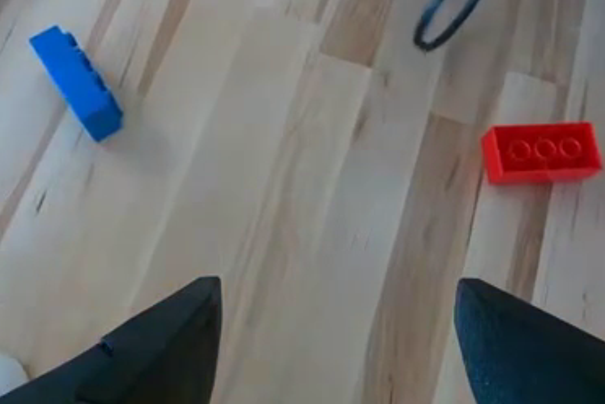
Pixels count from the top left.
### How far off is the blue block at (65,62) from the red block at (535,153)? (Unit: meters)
0.286 m

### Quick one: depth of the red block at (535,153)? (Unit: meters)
0.317 m

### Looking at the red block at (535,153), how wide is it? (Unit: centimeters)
3.5 cm

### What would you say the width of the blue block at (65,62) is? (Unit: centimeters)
2.2 cm

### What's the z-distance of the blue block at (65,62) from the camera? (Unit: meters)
0.309 m

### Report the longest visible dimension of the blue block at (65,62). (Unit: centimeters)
7.1 cm

